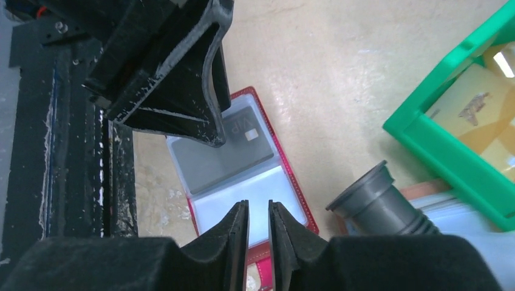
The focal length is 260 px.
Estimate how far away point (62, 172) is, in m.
0.28
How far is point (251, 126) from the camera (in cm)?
24.7
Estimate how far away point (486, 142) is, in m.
0.22
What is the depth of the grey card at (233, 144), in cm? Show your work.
True span ≈ 8.5 cm
Endpoints: (180, 170), (262, 130)
Span in pixels = √((262 - 180)² + (170 - 130)²) = 91 px
Depth = focal length × true span / span in pixels = 260 × 8.5 / 91 = 24.3 cm
